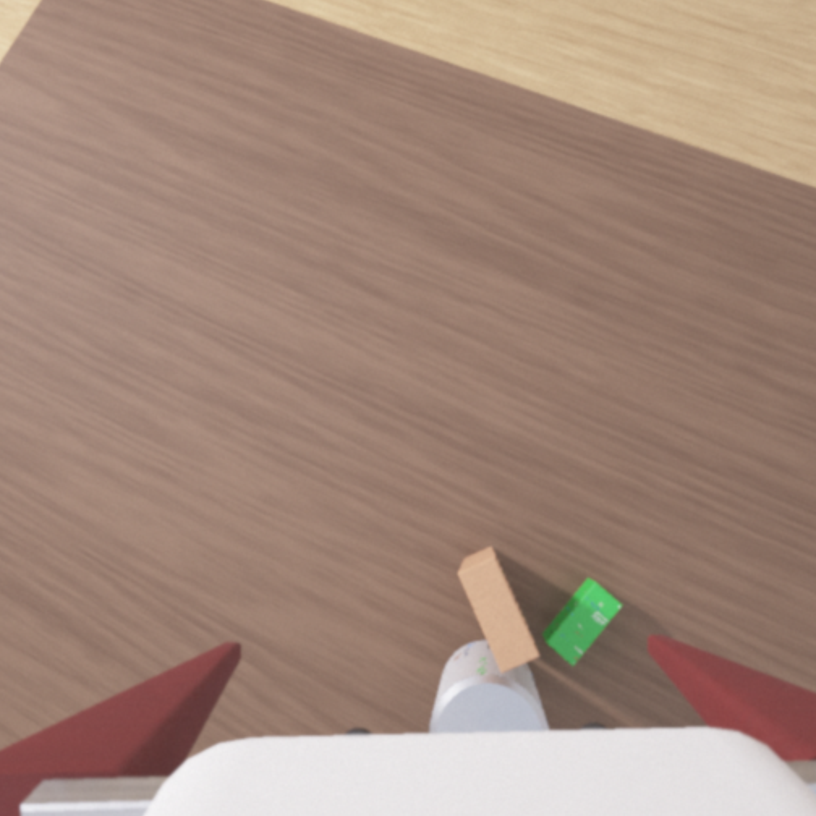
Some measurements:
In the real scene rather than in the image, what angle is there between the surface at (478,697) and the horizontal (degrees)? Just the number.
0

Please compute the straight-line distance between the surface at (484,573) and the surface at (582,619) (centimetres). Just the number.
12.9

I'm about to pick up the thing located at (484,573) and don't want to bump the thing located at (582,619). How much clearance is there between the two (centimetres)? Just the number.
1.8

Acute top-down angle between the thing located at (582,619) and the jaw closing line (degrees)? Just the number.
48

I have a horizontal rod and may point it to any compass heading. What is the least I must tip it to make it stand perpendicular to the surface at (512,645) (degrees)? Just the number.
90

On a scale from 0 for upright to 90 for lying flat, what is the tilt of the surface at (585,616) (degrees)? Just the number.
90

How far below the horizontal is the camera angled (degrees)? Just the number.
77

